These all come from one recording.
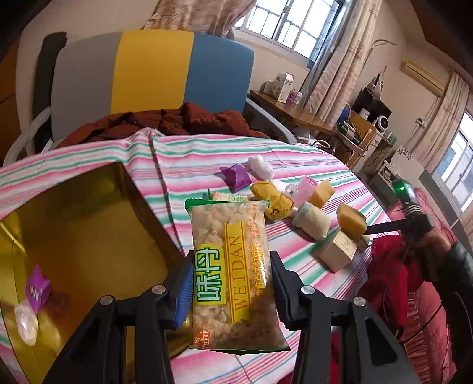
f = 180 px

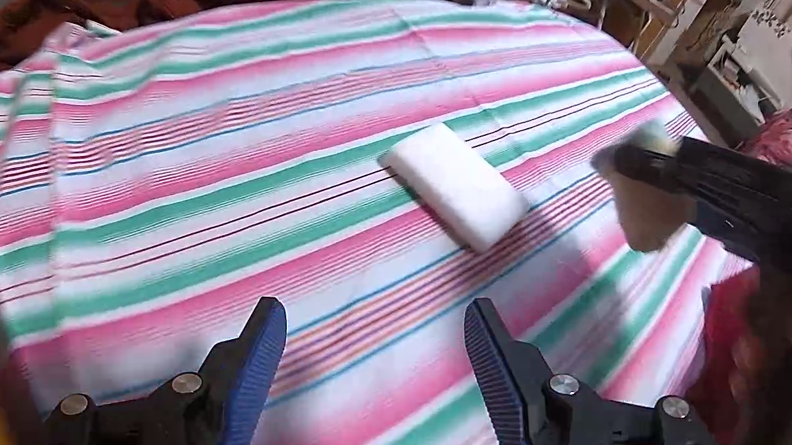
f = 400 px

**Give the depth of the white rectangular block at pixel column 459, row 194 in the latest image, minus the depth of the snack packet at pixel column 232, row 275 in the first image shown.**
16.6 cm

